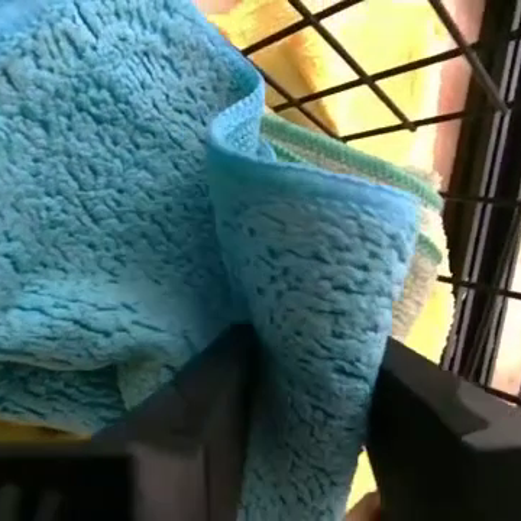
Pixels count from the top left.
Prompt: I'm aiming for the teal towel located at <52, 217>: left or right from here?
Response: left

